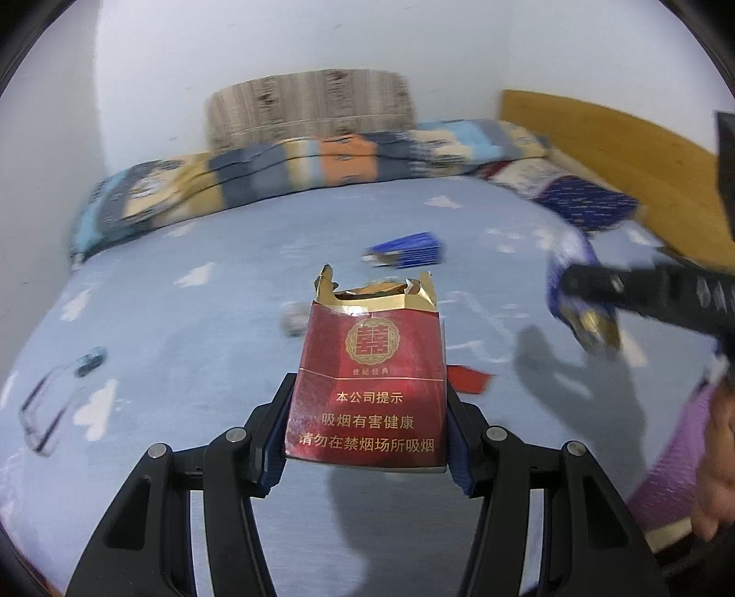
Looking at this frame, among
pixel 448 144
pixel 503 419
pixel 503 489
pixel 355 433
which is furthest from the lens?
pixel 448 144

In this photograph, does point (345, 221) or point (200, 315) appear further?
point (345, 221)

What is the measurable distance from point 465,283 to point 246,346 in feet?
0.991

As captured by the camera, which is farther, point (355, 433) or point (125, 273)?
point (125, 273)

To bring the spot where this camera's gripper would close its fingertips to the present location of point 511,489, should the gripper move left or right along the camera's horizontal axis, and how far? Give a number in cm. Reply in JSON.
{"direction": "right", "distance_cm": 3.4}

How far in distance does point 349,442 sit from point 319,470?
0.153m

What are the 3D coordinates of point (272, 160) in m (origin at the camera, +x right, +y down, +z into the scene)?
(-0.269, -0.417, 0.700)

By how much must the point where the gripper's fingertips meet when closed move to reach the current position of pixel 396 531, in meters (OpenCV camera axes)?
(0.022, 0.130, 0.027)

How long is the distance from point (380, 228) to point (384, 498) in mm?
469

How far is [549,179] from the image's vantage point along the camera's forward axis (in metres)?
0.694

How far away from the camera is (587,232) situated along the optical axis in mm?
552

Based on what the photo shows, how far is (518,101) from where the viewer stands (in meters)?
0.951

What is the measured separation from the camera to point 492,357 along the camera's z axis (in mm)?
281

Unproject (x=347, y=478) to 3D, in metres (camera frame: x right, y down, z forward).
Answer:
(-0.015, 0.135, 0.192)

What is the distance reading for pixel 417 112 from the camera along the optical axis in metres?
1.034

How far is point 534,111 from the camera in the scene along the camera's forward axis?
893mm

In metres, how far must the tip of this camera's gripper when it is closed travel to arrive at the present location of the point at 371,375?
0.041

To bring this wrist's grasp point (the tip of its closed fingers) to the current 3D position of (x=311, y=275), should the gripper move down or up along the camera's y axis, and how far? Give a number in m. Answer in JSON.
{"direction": "up", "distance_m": 0.081}

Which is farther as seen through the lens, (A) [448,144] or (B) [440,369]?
(A) [448,144]

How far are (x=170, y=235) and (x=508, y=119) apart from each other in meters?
1.516

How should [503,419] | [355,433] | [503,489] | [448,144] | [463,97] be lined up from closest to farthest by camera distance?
[503,489] < [355,433] < [503,419] < [448,144] < [463,97]

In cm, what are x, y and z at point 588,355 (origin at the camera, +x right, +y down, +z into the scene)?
(27.5, 6.1, 26.7)

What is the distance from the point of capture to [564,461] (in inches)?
2.12

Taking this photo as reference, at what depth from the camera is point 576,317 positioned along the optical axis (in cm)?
13.3

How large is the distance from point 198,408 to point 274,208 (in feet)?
1.867

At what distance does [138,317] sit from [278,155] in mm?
584

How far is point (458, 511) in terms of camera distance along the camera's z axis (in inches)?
6.50
